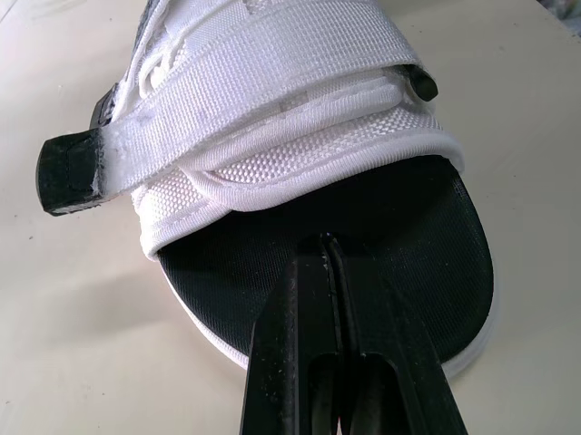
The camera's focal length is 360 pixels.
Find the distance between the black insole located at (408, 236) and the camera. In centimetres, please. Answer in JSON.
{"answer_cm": 9.9}

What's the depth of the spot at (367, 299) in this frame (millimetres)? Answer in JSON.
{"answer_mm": 62}

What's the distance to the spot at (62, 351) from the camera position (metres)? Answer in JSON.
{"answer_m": 0.097}

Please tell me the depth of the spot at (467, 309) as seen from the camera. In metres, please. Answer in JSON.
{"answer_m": 0.076}

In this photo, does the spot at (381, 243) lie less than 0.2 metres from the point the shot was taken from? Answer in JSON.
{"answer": true}

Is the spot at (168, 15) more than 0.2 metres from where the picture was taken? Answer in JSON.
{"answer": false}

